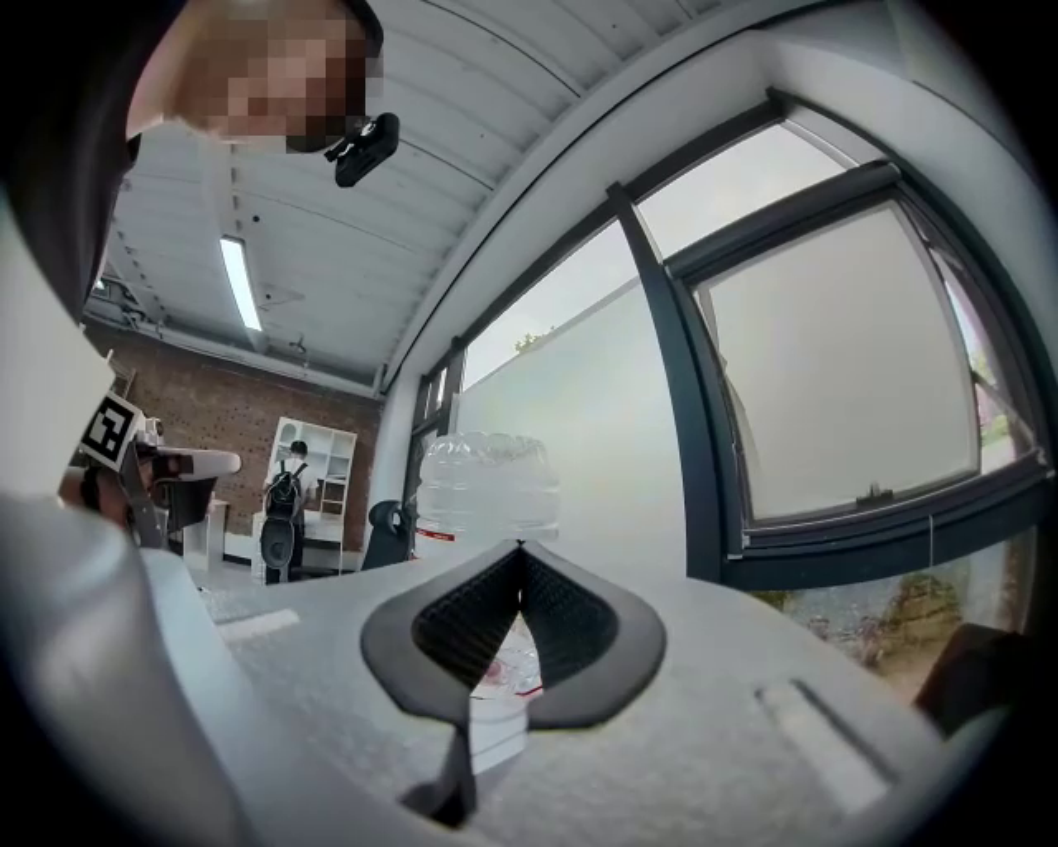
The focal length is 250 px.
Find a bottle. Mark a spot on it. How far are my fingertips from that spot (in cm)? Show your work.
Where the fingertips would meet: pixel (511, 536), depth ≈ 10.7 cm
Bottle: pixel (485, 482), depth ≈ 33.2 cm
Ahead = object depth − fingertip depth = 33.2 − 10.7 = 22.5 cm
Right of the fingertips ≈ -4.9 cm
Down from the fingertips ≈ 3.3 cm
Distance = √(ahead² + right² + down²) = √(22.5² + (-4.9)² + 3.3²) = 23.3 cm
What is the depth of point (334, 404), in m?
2.97
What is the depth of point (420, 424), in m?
2.50
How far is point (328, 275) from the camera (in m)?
1.64
